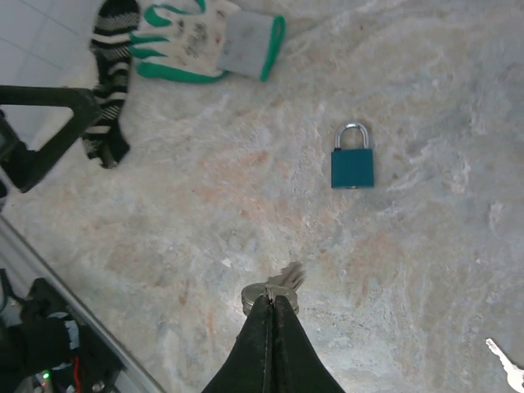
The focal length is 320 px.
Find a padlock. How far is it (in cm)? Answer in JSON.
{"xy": [352, 165], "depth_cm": 28.7}
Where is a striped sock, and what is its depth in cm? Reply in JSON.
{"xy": [104, 142], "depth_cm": 43.3}
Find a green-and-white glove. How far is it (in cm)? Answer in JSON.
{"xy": [182, 47], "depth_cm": 39.1}
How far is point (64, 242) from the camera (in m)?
0.459
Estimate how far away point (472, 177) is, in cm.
25.8
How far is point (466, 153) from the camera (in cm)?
26.2
